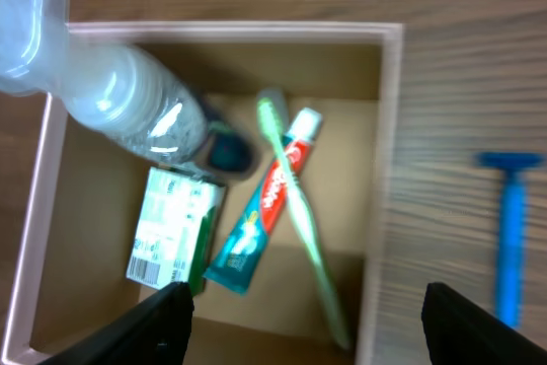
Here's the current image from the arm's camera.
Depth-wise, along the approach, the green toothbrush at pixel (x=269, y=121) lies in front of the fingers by 16 cm.
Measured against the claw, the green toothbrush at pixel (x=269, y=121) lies left.
